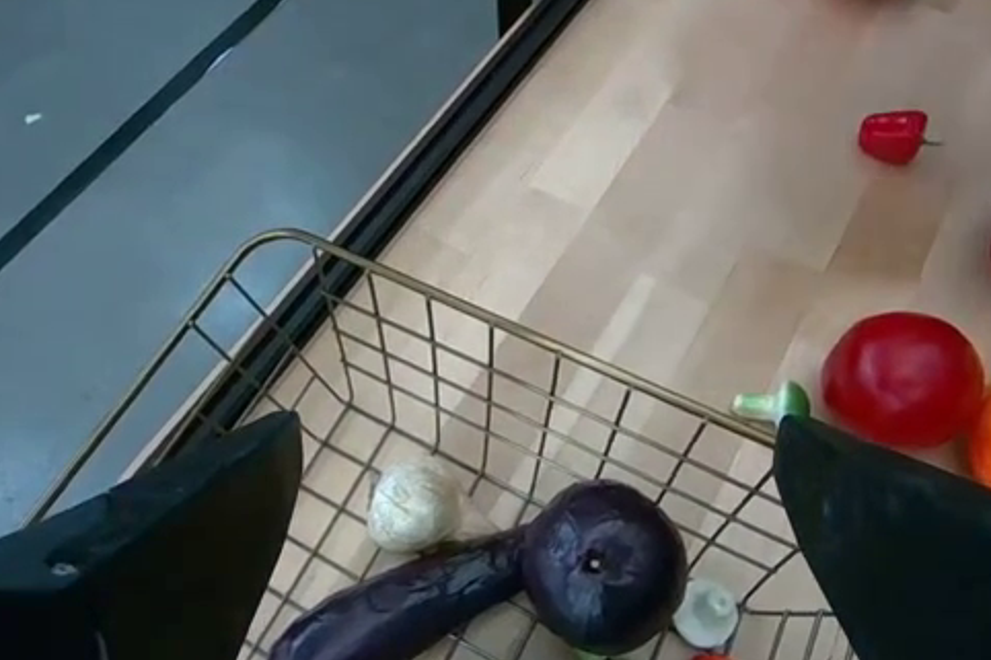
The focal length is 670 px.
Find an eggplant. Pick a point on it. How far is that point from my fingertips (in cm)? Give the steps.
Where the fingertips would meet: at (547, 442), depth: about 11.0 cm
Eggplant: at (605, 564), depth: about 26.1 cm
Forward = object depth - fingertip depth = 26.1 - 11.0 = 15.1 cm
Right of the fingertips: about 3.7 cm
Down from the fingertips: about 7.5 cm
Distance = sqrt(forward^2 + right^2 + down^2) = sqrt(15.1^2 + 3.7^2 + 7.5^2) = 17.3 cm
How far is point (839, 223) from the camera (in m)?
0.41
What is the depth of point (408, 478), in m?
0.32
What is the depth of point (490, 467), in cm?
36.0
